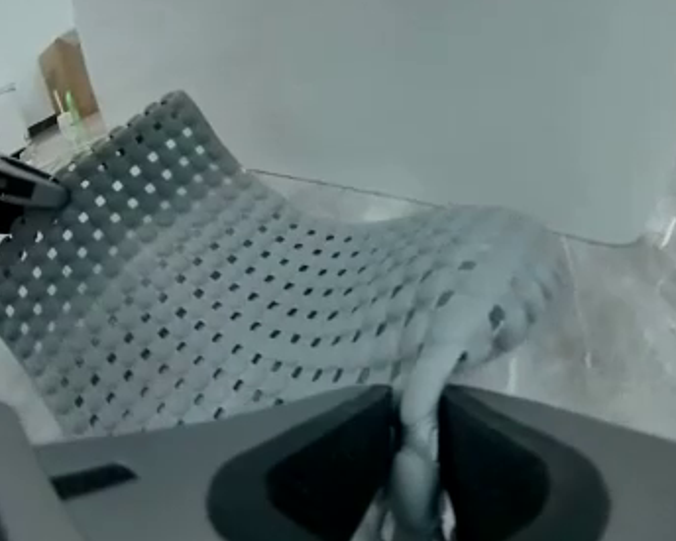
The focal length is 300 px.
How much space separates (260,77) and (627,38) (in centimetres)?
49.4

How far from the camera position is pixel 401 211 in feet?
1.325

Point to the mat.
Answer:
[262, 282]

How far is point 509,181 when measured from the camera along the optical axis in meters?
0.318

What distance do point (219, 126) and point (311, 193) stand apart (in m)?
0.253

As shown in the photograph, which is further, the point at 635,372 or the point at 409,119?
the point at 409,119

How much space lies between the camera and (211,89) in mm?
496

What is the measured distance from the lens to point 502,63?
24.1 centimetres

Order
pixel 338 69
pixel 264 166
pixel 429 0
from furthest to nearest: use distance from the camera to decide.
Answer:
1. pixel 264 166
2. pixel 338 69
3. pixel 429 0

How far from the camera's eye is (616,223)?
0.266m

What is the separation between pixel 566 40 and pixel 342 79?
0.278 m

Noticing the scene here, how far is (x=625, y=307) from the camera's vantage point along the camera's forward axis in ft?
0.724

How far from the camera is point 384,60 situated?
1.015 ft

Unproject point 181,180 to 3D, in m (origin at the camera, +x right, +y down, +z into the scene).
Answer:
(-0.207, -0.111, 0.375)

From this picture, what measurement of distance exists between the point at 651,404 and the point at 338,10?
53.5 cm

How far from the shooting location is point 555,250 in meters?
0.295

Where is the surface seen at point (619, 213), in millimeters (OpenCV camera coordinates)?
(343, -65, 257)

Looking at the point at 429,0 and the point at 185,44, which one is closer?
the point at 429,0
